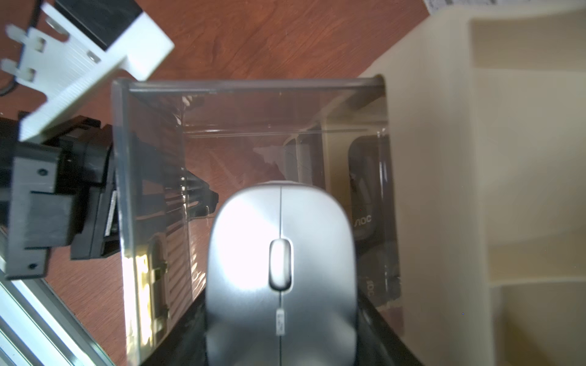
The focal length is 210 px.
1. Guess how far the pale silver mouse at (x=280, y=269) is from the lens. Give it in mm. Tell me briefly.
73 mm.
2. At what distance from the camera does the surface at (x=404, y=146) appear, in mm? Tell me briefly.
About 85 mm.
3. What distance is the surface at (x=272, y=351) from the camera at, in mm? Tell me briefly.
Around 73 mm.
4. Would the surface at (x=437, y=73) be more than 200 mm from the camera in this shot? (yes/no)
no
5. Verify: the surface at (x=451, y=16) has smaller depth from the camera than the surface at (x=378, y=301). (yes/no)
yes
6. What's the distance between the pale silver mouse at (x=280, y=269) and the surface at (x=378, y=301), in mm? Tell me briefly.
Around 175 mm.
7. Which lies at a shorter distance from the camera: the surface at (x=335, y=308) or the surface at (x=222, y=11)? Tell me briefly.
The surface at (x=335, y=308), by the look of it.
